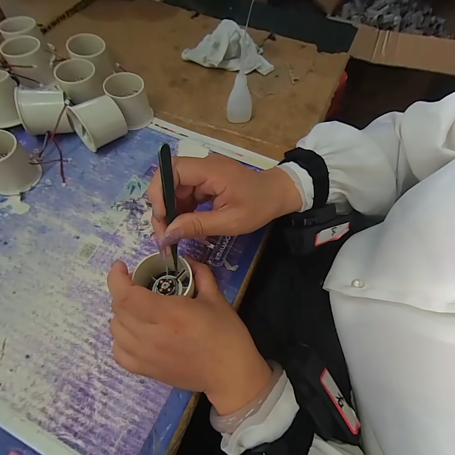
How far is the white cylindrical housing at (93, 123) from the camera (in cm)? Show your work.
Edges: (68, 106), (95, 152)
True size ≈ 6.7 cm
Apparent size = √((95 - 68)² + (152 - 106)²) = 53 px
Focal length ≈ 270 px
Depth = focal length × true size / apparent size = 270 × 6.7 / 53 = 34.1 cm
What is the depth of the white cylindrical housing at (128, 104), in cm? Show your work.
Edges: (115, 73), (148, 124)
True size ≈ 8.4 cm
Apparent size = √((148 - 115)² + (124 - 73)²) = 61 px
Depth = focal length × true size / apparent size = 270 × 8.4 / 61 = 37.2 cm
